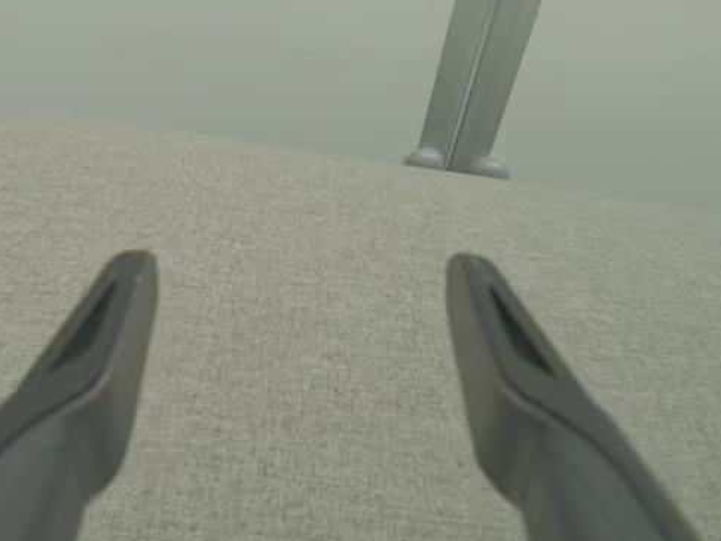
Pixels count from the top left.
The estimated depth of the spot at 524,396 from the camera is 0.08 m.
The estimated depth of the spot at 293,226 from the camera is 0.32 m.
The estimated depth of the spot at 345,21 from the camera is 0.65 m.
